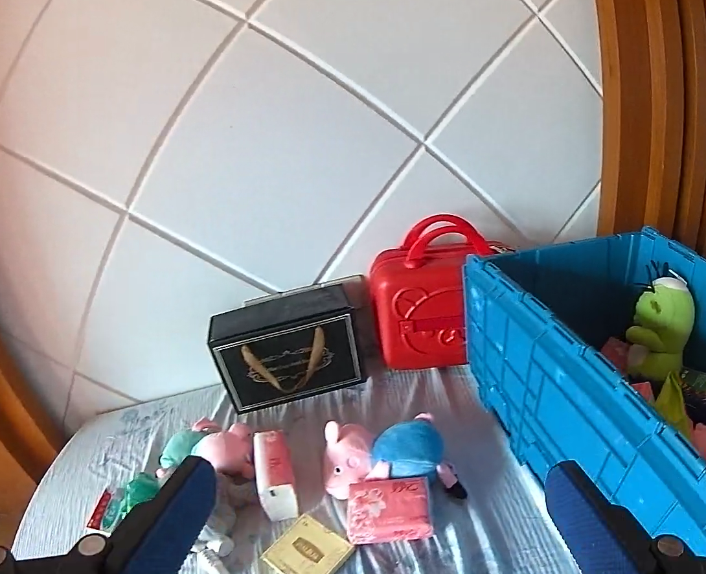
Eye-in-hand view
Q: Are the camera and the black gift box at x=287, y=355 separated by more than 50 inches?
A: no
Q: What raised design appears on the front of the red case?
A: The outline of a bear's head
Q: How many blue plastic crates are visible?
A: There is one blue plastic crate.
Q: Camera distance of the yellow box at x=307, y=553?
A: 18.3 inches
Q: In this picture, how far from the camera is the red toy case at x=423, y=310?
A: 28.5 inches
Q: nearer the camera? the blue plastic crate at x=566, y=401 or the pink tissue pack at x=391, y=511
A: the blue plastic crate
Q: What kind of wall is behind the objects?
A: The wall is covered with white tiles laid diagonally.
